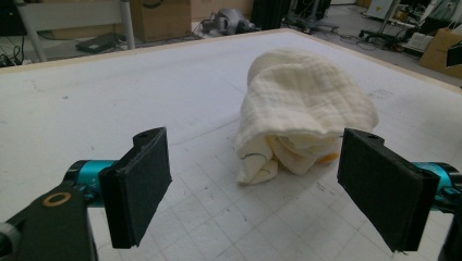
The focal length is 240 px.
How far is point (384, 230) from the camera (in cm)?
7.4
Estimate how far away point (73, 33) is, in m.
2.07
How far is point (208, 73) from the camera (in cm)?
35.5
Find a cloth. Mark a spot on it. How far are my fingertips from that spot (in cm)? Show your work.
Where the fingertips would meet: at (251, 146), depth ≈ 11.4 cm
Cloth: at (304, 98), depth ≈ 16.7 cm
Ahead = object depth - fingertip depth = 16.7 - 11.4 = 5.3 cm
Right of the fingertips ≈ 4.2 cm
Down from the fingertips ≈ -3.0 cm
Straight-line distance = √(ahead² + right² + down²) = √(5.3² + 4.2² + (-3.0)²) = 7.4 cm
